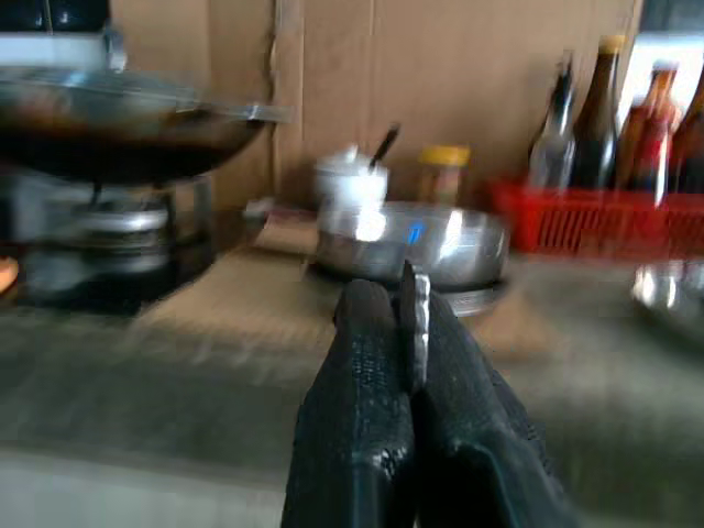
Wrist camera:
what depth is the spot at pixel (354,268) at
28.6 centimetres

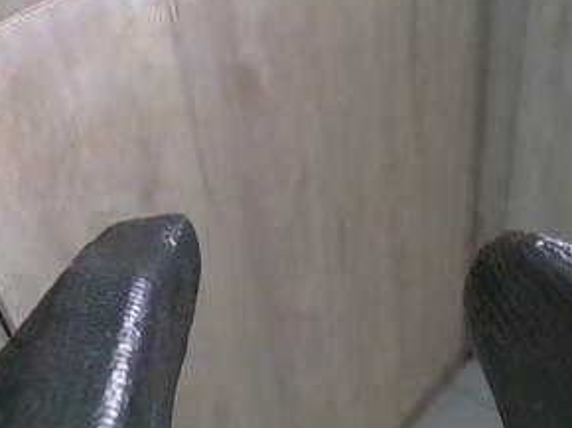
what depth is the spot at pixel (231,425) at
67.9 centimetres

